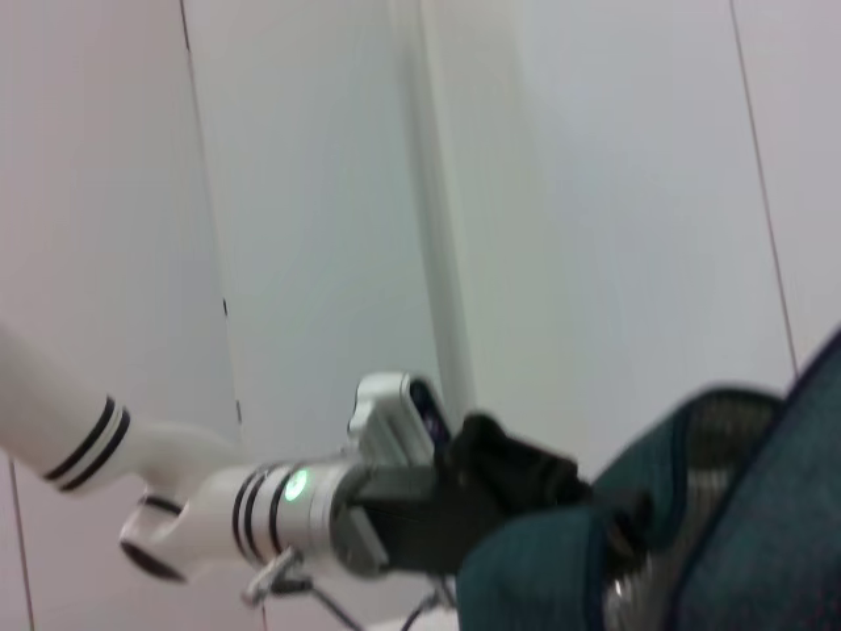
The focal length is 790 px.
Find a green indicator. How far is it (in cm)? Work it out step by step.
Location: (296, 485)
Edges: (287, 498), (306, 470)
Apparent span = sqrt((306 - 287)^2 + (498 - 470)^2) = 34 px
Physical span: about 1.6 cm
Distance = focal length * physical span / apparent span = 790 * 1.6 / 34 = 37.2 cm
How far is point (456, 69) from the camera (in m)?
1.275
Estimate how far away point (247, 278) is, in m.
1.457
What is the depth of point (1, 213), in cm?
138.7
